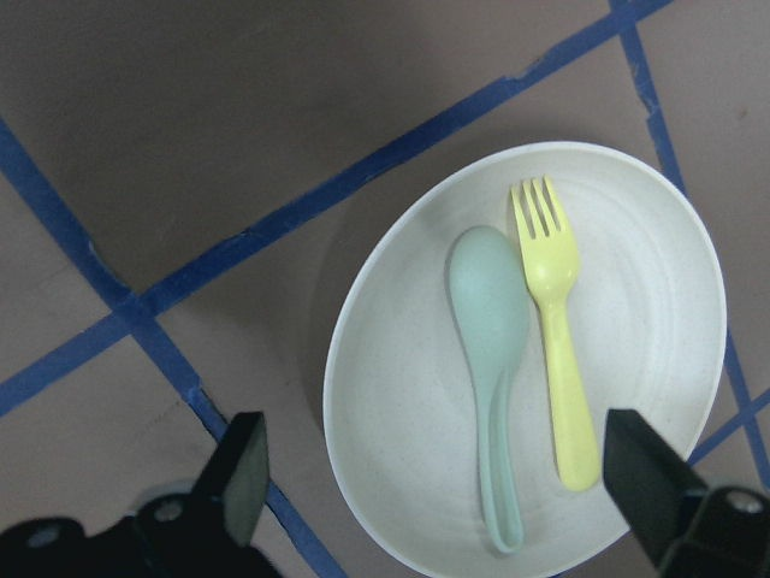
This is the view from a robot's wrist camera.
Q: For alignment with the fork at pixel (x=546, y=237), how should the TCP move sideways and vertically in the tool frame in m? A rough figure will do.
A: right by 0.05 metres, up by 0.04 metres
Q: Along the gripper's pointing direction, would the fork at pixel (x=546, y=237) lie beyond a 0.04 metres advance?
A: yes
Q: Measure the sideways offset of the plate at pixel (x=647, y=318) from the jaws. Give it in m. A rough figure will do.
A: right by 0.11 metres
Q: how far forward must the claw go to be level with the plate at pixel (x=647, y=318)
Give it in m. A rough figure will do.
A: approximately 0.13 metres
